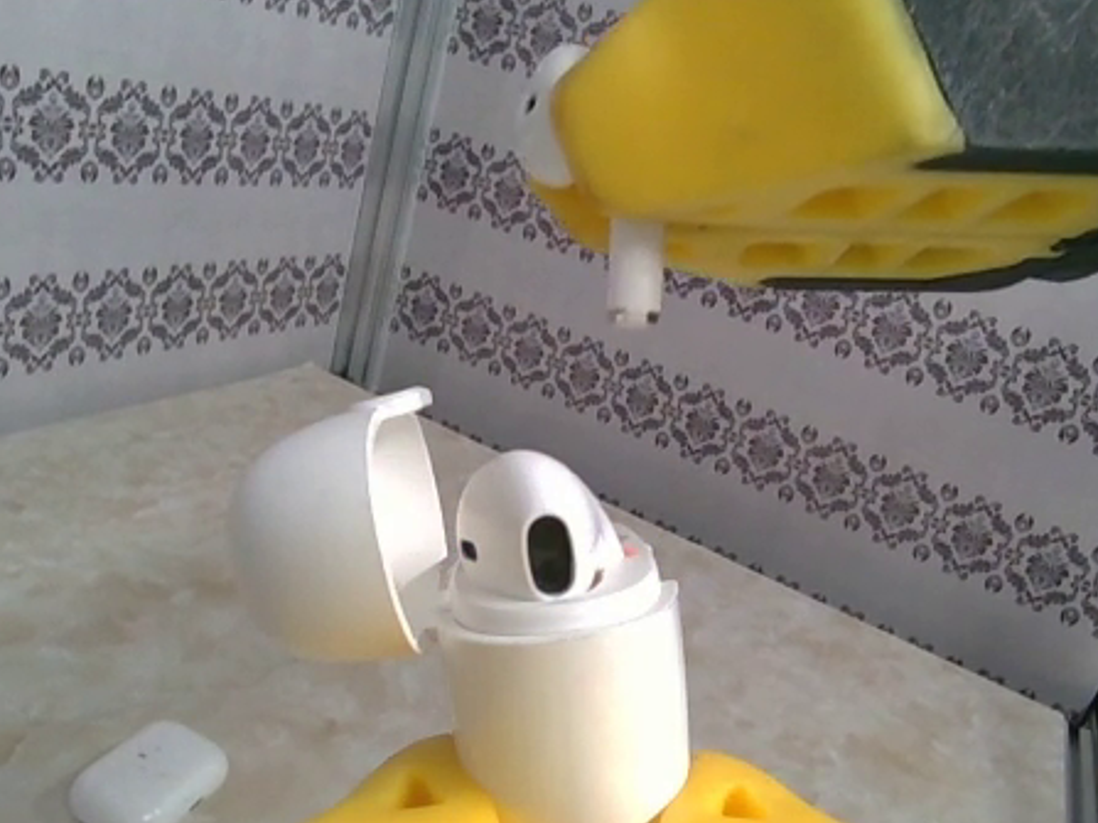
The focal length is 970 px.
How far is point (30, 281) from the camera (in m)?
0.643
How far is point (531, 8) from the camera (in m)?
0.827
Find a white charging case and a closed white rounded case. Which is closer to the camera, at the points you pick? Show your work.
White charging case: pixel (563, 689), depth ~ 7.5 cm
Closed white rounded case: pixel (148, 780), depth ~ 39.3 cm
Comparison: 7.5 < 39.3
Closer: white charging case
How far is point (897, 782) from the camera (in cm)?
56.4
